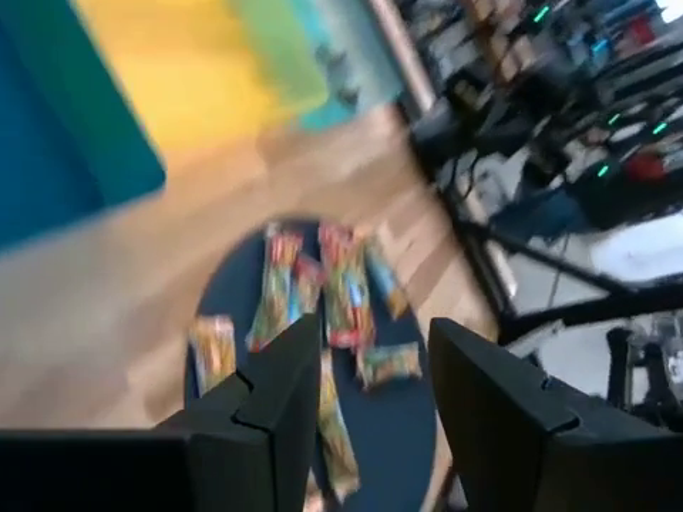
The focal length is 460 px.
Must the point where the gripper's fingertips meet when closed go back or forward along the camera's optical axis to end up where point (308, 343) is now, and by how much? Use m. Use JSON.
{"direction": "back", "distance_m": 0.021}

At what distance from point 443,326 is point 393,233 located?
23.11 inches

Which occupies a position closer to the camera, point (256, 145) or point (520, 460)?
point (520, 460)

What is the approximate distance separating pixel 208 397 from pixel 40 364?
11.76 inches

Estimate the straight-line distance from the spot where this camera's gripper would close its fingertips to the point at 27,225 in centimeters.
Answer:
31.0

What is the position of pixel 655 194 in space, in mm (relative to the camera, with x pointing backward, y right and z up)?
(-2027, 1393, 275)

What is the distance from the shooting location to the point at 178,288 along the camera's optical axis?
393 mm

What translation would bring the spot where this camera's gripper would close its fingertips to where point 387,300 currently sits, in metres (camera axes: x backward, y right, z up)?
(-0.495, 0.050, -0.039)

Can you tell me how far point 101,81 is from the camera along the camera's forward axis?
0.325 meters

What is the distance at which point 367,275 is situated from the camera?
23.41 inches

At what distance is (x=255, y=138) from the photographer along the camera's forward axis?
512 mm

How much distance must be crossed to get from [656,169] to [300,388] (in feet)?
7.945

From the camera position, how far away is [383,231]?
2.172ft

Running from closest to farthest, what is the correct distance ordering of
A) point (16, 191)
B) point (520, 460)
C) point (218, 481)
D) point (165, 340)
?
point (218, 481), point (520, 460), point (16, 191), point (165, 340)

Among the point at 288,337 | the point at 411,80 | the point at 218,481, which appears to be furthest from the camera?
the point at 411,80

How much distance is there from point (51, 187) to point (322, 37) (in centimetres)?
45.8

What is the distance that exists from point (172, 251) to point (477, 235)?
0.605 m

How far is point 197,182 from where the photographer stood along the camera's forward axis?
437 mm

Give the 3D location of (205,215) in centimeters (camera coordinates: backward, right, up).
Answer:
(-43.4, -12.8, 3.8)

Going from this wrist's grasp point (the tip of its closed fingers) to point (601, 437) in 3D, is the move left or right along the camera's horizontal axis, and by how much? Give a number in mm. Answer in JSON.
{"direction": "right", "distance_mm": 22}

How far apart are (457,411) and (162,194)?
1.229 feet

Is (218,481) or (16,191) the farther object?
(16,191)

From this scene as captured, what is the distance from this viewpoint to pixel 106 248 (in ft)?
1.161

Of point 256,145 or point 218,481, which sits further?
point 256,145

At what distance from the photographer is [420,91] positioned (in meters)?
0.828

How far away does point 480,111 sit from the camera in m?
0.614

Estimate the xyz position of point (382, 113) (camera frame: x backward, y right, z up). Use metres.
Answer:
(-0.756, 0.066, 0.234)
